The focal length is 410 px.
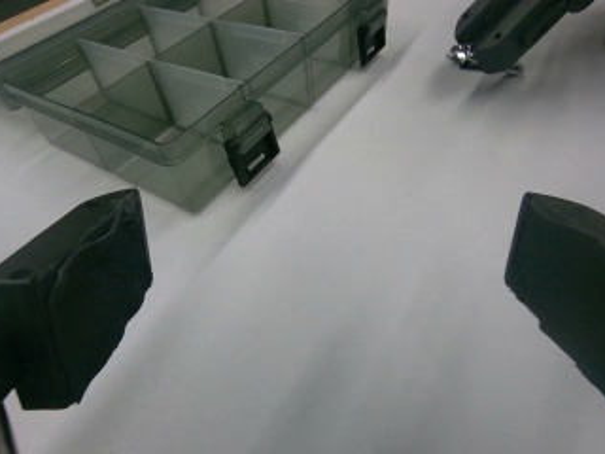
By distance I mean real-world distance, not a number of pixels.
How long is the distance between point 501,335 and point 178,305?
0.381 ft

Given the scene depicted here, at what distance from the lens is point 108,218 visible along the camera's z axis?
0.08m

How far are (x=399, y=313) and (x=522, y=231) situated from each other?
0.07 m

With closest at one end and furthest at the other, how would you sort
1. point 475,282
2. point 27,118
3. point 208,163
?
point 475,282
point 208,163
point 27,118

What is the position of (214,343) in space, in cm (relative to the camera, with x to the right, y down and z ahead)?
(-3.1, 4.1, 14.6)

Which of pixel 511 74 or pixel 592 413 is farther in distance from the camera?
pixel 511 74

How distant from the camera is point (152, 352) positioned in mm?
146

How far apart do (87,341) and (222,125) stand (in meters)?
0.12

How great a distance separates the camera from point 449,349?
0.14 meters

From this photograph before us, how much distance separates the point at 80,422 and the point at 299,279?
8.8 cm

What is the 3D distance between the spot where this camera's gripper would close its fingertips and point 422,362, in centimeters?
6.5

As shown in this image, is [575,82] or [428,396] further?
[575,82]

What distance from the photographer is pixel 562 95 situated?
0.714 ft

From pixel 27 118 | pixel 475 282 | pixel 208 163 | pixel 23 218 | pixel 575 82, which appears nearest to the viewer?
pixel 475 282

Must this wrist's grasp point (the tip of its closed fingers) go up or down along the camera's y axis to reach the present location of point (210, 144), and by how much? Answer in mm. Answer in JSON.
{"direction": "up", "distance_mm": 30}

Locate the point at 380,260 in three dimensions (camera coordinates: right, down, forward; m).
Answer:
(0.031, 0.013, 0.161)

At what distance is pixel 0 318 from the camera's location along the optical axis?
0.204 ft

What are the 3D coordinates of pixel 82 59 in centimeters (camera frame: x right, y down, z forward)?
(-13.0, -9.9, 24.0)

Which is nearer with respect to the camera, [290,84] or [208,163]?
[208,163]

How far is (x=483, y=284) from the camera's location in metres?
0.15

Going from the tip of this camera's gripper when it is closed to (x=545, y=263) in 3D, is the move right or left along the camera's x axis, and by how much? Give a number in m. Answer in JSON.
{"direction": "right", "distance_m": 0.045}

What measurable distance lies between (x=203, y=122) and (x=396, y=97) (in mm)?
119

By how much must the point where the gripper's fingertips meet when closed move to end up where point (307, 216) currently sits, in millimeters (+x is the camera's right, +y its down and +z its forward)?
(-2, 0, 73)

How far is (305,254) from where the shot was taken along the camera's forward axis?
0.17 m

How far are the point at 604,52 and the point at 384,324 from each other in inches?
8.79

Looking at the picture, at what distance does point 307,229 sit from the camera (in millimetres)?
176

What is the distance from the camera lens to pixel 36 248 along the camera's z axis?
0.07 metres
